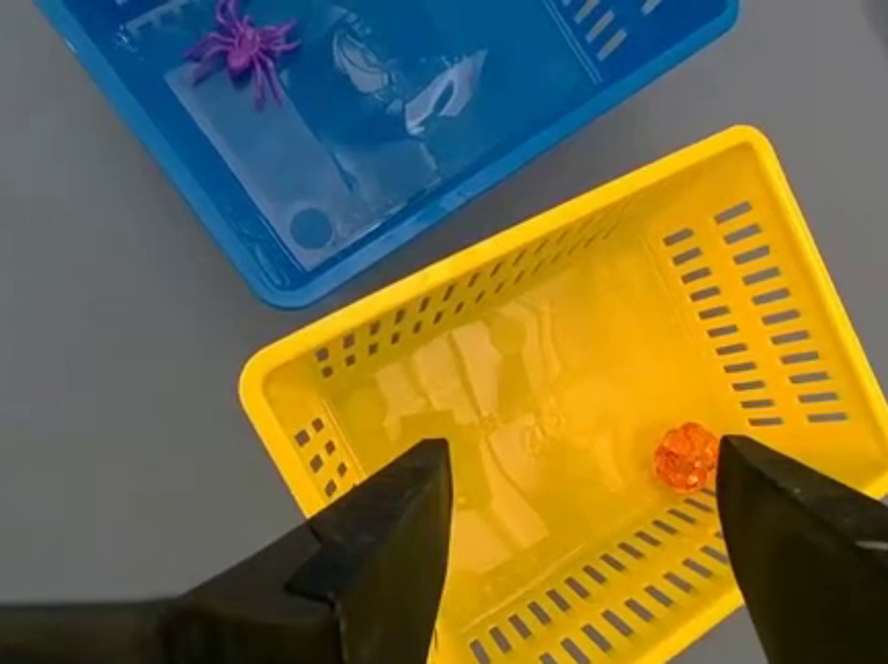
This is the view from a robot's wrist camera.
To move toward the purple spider, should the gripper go up or down in the image?
=> up
Going sideways, which direction moves the gripper toward the purple spider: right or left?
=> left
Reply with right or left: which side of the yellow tray located at (638,316) is the purple spider on in the image?
=> left
If the robot picked up the yellow tray located at (638,316), which way would it have to carry it in the image to reach the blue tray located at (437,85), down or up?
=> up
To line up with the blue tray located at (437,85), should the gripper sidestep left or right?
=> left
Does forward motion of 2 inches put the gripper's fingertips on the far side of the point level with the yellow tray located at (638,316)? Return a boolean.
=> false
